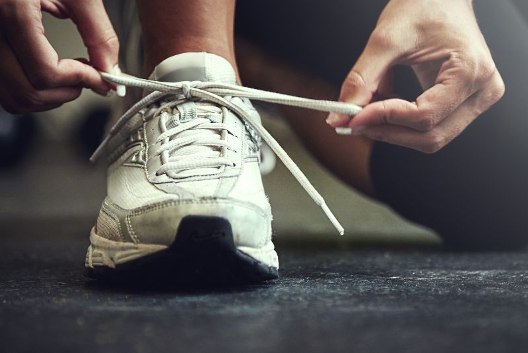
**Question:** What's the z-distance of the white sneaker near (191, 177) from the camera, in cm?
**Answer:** 59.7 centimetres

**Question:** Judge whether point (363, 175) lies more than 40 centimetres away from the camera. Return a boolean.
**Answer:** True

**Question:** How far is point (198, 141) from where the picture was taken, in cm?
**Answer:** 61.8 centimetres

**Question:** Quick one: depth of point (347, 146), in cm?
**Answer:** 83.9 centimetres

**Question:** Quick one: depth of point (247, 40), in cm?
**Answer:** 87.9 centimetres

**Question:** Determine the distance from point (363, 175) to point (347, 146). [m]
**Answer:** 0.028 metres

